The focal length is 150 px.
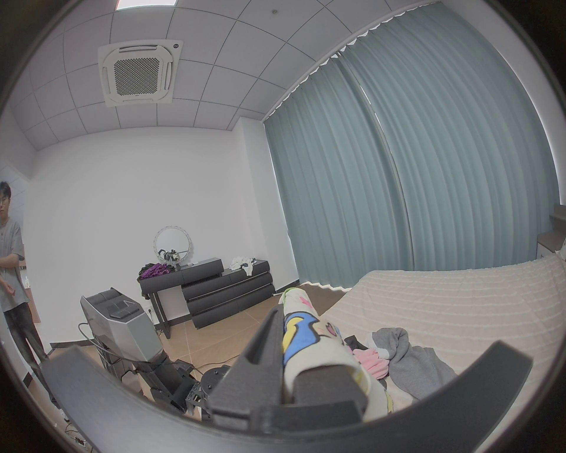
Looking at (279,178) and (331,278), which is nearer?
(331,278)

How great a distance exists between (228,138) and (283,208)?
5.337 feet

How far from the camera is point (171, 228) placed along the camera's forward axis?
1.737 m

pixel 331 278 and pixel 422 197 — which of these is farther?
pixel 331 278

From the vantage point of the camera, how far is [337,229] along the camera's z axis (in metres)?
1.752

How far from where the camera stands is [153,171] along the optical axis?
1665mm

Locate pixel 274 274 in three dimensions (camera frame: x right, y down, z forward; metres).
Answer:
(-0.124, 0.703, 2.188)

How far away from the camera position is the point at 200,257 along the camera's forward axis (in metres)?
1.923

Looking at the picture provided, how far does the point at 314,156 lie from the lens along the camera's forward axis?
1794mm

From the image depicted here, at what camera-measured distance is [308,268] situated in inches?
88.23

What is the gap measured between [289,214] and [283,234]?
0.334m

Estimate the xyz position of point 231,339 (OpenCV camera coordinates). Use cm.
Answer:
(-51.1, 112.2, 127.1)

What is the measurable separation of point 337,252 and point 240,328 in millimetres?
1427

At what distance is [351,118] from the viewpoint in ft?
4.319

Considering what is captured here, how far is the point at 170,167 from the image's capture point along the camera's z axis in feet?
5.967

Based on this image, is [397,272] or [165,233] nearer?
[397,272]

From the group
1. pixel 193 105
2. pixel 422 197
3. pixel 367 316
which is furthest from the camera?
pixel 193 105

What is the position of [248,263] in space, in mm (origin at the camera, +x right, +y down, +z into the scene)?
(-476, 520, 2075)

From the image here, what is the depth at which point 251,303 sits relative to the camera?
75.14 inches

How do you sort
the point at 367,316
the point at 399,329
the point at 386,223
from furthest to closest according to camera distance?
the point at 386,223
the point at 367,316
the point at 399,329

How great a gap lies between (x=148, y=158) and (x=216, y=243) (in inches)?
64.17

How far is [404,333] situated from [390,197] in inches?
46.83

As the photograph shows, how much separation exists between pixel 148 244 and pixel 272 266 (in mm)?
1729
